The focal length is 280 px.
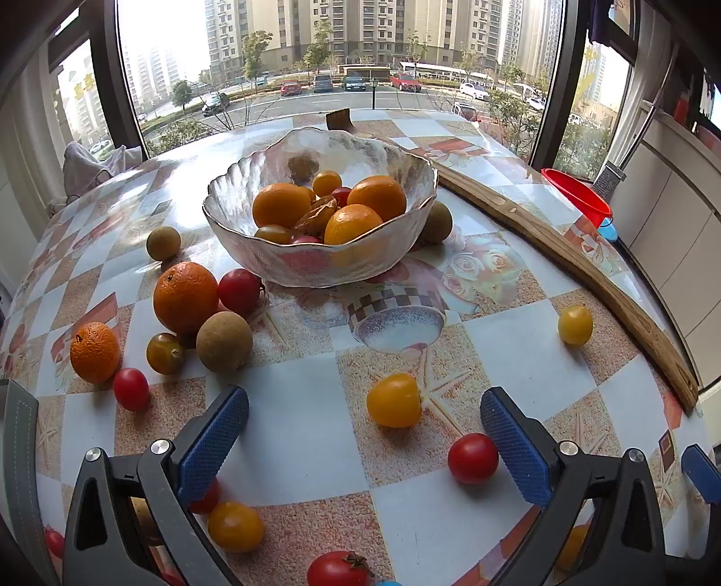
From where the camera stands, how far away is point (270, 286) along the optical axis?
15.0cm

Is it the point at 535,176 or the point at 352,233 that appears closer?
the point at 352,233

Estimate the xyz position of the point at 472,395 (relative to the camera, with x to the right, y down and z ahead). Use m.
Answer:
(0.049, 0.039, 0.113)

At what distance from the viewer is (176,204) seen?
8.41 inches

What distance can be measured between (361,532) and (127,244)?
27.9cm

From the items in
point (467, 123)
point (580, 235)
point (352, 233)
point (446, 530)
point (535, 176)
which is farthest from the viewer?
point (467, 123)

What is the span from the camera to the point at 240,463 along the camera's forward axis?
0.095 m

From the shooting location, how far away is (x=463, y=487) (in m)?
0.090

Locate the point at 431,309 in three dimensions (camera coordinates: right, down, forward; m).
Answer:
(0.035, 0.001, 0.141)

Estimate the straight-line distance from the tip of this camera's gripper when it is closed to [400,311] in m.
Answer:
0.040

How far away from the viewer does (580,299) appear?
14.6cm

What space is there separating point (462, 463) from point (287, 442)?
6.9 centimetres

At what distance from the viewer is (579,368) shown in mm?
117

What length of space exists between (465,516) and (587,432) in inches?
3.04

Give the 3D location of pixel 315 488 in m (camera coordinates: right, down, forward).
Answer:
(-0.019, 0.070, 0.091)

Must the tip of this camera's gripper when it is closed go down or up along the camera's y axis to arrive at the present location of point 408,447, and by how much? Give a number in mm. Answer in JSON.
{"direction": "down", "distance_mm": 21}

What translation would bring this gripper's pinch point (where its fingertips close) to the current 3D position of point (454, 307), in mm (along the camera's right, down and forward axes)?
(48, -35, 11)

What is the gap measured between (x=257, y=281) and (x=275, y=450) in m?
0.083

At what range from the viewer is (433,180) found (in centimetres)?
13.2

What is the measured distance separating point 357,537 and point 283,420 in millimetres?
58

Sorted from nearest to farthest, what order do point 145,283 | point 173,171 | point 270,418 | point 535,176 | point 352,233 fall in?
point 270,418
point 352,233
point 145,283
point 535,176
point 173,171

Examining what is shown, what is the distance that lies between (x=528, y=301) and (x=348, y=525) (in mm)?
149

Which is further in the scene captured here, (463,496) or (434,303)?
(434,303)

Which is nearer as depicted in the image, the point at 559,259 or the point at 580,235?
the point at 559,259

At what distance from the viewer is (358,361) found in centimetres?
12.4

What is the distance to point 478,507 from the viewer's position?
8.4cm

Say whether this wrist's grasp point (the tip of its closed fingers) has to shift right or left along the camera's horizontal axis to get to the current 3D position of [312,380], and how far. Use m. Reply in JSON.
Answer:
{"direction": "left", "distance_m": 0.022}
